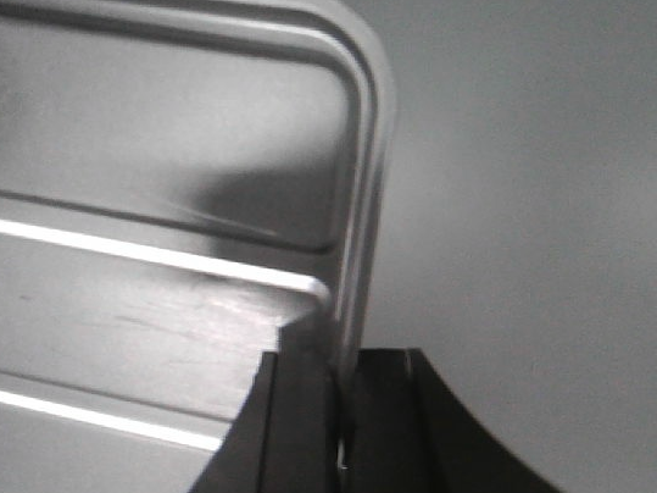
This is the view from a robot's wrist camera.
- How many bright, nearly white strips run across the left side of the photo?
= Two strips
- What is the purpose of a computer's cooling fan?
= It moves air to carry heat away from the computer's components.
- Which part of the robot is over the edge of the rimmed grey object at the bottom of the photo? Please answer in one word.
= Gripper
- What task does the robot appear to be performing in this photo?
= Reaching for a rimmed metallic object
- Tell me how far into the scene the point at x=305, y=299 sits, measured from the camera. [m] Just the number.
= 0.134
